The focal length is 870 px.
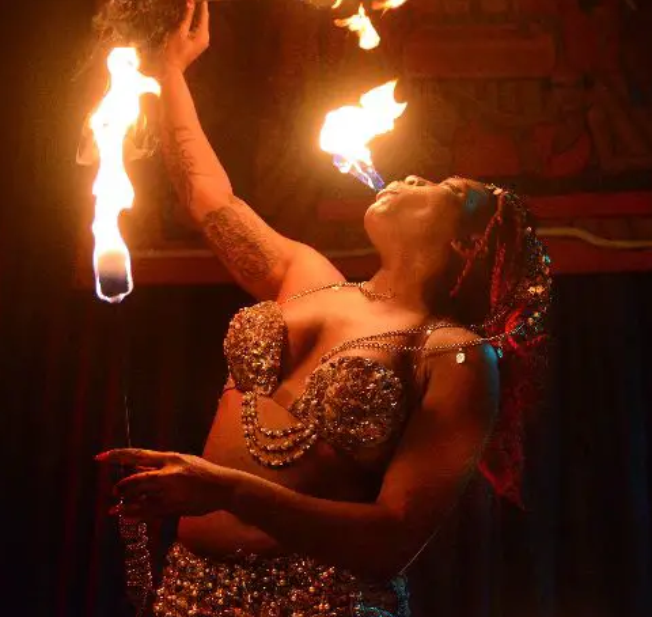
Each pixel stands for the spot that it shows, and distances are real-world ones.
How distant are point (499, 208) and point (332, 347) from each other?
0.53 metres

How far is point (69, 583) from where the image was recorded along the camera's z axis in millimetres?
2846

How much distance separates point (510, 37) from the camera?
121 inches

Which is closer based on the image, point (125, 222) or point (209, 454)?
point (209, 454)

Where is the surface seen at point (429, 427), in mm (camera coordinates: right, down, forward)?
(196, 225, 1640)

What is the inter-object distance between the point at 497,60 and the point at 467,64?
11 centimetres

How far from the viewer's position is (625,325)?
9.30 feet

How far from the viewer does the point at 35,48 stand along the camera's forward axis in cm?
326

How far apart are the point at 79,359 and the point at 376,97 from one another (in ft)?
4.90

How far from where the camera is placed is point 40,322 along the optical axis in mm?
3134

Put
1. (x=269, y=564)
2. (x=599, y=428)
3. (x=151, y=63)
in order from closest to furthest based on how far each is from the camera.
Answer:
(x=269, y=564), (x=151, y=63), (x=599, y=428)

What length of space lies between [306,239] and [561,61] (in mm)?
1102

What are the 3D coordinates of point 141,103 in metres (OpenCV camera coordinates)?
(-0.46, -0.51, 2.17)

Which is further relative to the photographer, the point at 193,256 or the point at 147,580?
the point at 193,256

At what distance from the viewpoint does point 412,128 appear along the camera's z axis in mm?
3000

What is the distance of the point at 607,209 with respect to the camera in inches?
112

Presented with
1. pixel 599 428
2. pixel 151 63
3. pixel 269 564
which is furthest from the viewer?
pixel 599 428

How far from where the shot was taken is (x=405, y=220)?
195 cm

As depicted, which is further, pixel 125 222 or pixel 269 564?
pixel 125 222

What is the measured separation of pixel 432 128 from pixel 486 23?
1.50ft

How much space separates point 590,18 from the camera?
309cm

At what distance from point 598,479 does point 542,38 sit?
1.54m

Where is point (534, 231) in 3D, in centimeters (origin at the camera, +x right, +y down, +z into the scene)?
(48, -18, 199)
